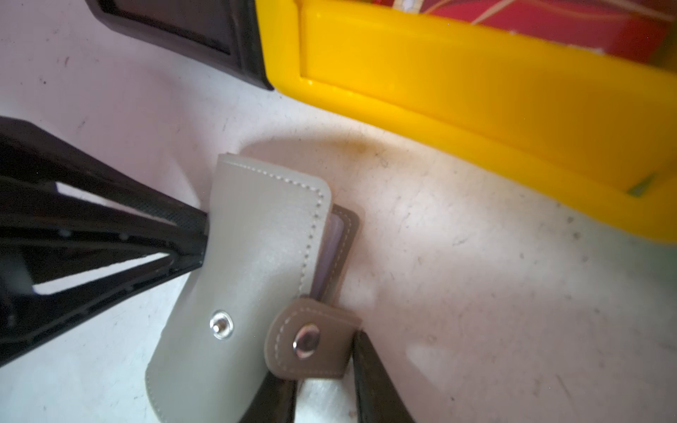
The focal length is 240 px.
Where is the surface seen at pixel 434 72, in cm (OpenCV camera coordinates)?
(2.8, -3.3, 6.1)

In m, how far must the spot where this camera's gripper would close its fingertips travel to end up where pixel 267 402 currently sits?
0.04

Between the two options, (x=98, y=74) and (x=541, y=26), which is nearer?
(x=541, y=26)

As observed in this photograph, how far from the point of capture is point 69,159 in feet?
0.31

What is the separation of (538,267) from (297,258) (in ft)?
0.28

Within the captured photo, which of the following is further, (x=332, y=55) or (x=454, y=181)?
(x=454, y=181)

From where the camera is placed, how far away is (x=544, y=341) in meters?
0.08

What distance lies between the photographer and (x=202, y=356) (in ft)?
0.29

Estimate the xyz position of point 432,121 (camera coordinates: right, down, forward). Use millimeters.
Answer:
(30, -23, 66)

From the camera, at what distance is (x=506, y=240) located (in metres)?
0.09

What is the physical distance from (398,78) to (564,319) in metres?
0.10

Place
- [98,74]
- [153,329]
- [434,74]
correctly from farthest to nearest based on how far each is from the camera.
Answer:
[98,74], [153,329], [434,74]

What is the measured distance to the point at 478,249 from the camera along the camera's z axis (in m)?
0.09

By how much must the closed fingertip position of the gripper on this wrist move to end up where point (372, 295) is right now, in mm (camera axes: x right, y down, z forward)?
(21, -16, 8)

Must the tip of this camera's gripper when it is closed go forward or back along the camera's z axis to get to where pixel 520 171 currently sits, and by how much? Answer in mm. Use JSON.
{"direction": "back", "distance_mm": 33}

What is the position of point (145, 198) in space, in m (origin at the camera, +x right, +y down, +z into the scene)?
(-0.082, -0.005, 0.106)

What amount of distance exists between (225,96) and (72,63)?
0.526 feet

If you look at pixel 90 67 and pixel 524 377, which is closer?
pixel 524 377

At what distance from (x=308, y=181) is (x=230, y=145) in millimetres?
73

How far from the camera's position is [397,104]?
7.0 cm

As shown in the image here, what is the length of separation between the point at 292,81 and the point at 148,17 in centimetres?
8.8

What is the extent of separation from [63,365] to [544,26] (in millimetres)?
307

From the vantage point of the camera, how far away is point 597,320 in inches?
3.10

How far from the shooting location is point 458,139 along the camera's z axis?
6.5 cm

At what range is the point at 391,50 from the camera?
6.4 centimetres

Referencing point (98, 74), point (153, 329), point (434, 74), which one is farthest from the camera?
point (98, 74)

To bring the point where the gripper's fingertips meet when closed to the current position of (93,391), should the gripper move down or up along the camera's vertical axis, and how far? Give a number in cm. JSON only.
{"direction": "down", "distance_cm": 5.8}
